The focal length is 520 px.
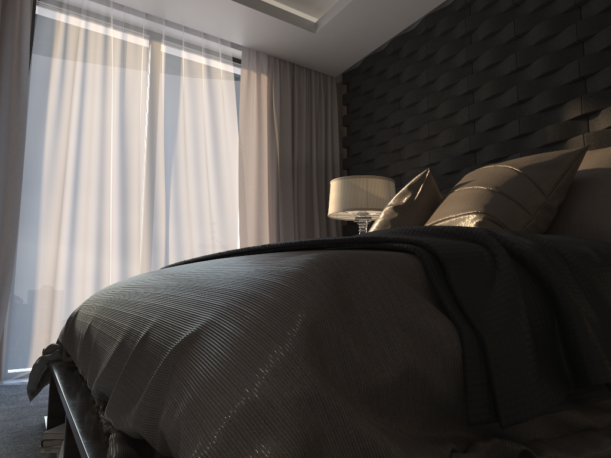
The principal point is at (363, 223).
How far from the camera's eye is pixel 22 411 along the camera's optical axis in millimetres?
2322

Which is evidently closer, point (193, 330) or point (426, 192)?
point (193, 330)

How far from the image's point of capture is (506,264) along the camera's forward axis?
29.9 inches

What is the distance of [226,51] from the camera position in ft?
13.8

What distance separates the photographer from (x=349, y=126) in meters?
4.68

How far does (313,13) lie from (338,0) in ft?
0.88

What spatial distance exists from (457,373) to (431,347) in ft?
0.17

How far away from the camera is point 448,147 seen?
3553 mm

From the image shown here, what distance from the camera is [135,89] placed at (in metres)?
3.63

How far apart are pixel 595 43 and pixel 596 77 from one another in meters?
0.17

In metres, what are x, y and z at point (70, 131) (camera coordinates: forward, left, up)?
(3.41, 1.90, 0.60)

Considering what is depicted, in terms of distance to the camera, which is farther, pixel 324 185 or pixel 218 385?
pixel 324 185

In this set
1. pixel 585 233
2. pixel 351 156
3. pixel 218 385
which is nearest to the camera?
pixel 218 385

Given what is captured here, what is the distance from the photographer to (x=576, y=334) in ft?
2.41

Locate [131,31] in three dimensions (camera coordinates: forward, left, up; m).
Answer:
(3.69, 1.63, 1.35)

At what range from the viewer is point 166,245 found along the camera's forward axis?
3674mm

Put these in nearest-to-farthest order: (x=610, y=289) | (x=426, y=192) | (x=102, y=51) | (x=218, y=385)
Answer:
(x=218, y=385) → (x=610, y=289) → (x=426, y=192) → (x=102, y=51)

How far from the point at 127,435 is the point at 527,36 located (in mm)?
2969

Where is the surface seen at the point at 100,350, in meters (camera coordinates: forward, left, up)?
(1.11, 0.55, -0.27)

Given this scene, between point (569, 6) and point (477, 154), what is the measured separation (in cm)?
97

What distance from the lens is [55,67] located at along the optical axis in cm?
337

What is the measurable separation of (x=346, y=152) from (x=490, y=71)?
1840 millimetres

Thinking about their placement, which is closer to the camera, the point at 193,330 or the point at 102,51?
the point at 193,330
